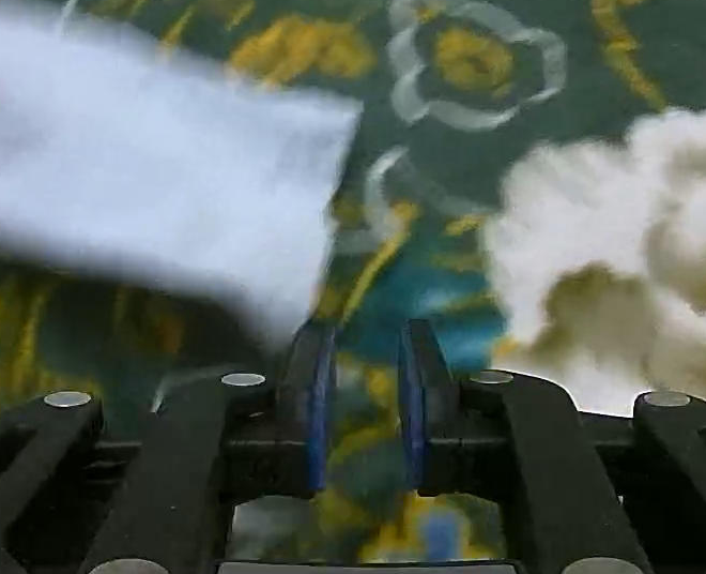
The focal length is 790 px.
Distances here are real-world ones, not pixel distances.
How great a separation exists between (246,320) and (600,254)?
0.313ft

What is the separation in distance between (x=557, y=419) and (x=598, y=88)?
16.2 cm

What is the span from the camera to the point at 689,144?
0.22 m

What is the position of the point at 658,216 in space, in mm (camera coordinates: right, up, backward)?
(86, 18, -215)

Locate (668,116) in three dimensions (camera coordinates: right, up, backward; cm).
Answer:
(9.5, 4.9, -22.5)

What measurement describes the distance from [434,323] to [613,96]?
3.52 inches

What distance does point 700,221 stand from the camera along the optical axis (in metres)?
0.22

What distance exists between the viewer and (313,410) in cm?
10.0

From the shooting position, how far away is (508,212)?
0.21m

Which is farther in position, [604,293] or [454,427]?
[604,293]

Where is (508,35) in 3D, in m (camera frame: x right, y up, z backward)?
(0.047, 0.074, -0.228)

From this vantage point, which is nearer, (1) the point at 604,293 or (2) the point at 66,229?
(2) the point at 66,229

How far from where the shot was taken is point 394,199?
210 millimetres

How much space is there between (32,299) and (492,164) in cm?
12.7

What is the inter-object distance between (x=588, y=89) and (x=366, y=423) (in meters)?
0.12

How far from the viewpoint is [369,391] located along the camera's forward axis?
0.20 metres

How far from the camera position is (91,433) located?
0.09 m

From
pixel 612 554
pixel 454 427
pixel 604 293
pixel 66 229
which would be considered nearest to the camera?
pixel 612 554

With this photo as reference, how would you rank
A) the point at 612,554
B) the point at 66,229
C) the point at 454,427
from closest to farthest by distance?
the point at 612,554
the point at 454,427
the point at 66,229

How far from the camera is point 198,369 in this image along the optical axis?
0.19 m

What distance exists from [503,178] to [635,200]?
3.9cm

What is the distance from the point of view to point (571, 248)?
211 millimetres
